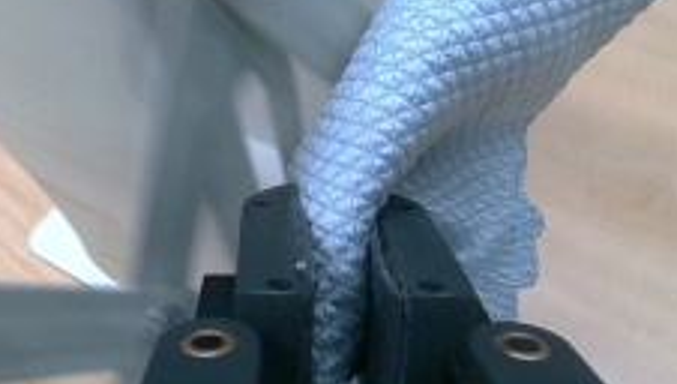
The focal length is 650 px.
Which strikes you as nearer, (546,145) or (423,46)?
(423,46)

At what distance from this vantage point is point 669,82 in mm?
262

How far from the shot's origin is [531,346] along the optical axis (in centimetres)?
7.5

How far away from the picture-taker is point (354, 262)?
96 mm

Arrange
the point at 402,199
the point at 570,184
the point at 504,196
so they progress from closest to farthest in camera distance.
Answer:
the point at 402,199 → the point at 504,196 → the point at 570,184

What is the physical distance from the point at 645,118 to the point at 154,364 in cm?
23.1

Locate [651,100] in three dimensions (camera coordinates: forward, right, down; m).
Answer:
(0.257, 0.116, -0.034)

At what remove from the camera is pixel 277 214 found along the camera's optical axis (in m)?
0.096

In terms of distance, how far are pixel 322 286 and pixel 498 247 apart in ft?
0.156

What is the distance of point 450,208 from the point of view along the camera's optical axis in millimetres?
123

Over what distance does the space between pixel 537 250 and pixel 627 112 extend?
2.88 inches

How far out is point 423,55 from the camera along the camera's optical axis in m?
0.098

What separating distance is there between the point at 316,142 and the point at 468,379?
45 millimetres

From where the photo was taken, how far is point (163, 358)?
2.65 inches

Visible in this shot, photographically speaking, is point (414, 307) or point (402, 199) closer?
point (414, 307)

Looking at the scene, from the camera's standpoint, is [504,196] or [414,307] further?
[504,196]

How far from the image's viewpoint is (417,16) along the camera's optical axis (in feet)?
0.327

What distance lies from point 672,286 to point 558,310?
3.5 centimetres

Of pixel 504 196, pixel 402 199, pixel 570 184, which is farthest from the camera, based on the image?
pixel 570 184

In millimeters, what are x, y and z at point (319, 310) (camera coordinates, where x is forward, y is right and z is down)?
(94, -3, 17)

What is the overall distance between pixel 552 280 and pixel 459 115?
0.125 meters

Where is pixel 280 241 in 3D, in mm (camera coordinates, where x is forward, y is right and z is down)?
(88, -8, 7)

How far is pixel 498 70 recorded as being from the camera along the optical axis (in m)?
0.102
